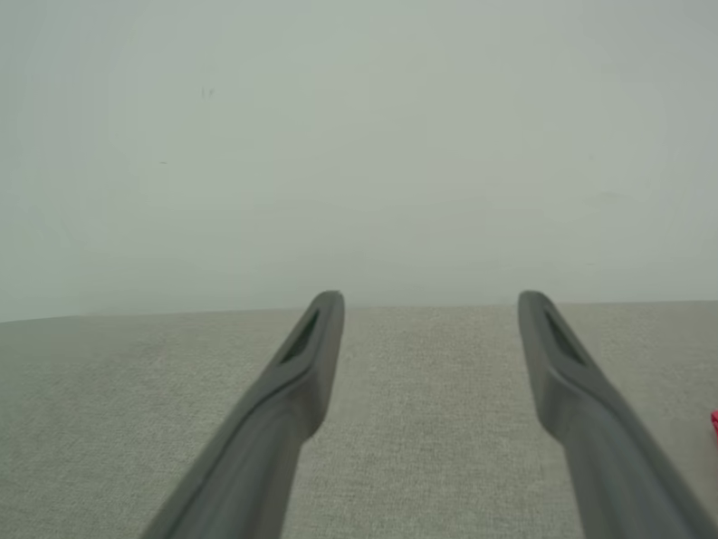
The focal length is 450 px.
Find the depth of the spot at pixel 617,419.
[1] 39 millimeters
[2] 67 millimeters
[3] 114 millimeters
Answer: [2]
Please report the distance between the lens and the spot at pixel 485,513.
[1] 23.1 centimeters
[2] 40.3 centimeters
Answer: [1]
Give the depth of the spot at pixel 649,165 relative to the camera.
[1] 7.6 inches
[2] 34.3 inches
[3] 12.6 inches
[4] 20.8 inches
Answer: [4]
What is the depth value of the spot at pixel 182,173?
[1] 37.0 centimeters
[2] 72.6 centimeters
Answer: [2]
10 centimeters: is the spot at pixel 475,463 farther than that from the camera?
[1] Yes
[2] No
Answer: [1]
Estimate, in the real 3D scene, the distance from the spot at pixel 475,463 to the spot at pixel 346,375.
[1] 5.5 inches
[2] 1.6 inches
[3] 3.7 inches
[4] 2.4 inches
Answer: [1]
